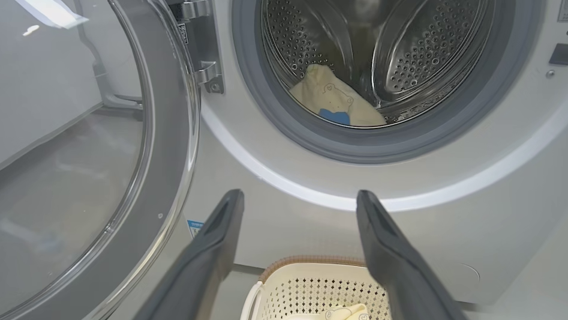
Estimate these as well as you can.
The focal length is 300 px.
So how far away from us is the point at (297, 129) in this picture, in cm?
40.4
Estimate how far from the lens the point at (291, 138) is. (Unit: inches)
16.2
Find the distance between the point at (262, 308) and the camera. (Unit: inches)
17.8
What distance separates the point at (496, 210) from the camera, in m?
0.394
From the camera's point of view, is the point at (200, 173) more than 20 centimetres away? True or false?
true
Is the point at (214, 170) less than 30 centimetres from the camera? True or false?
false
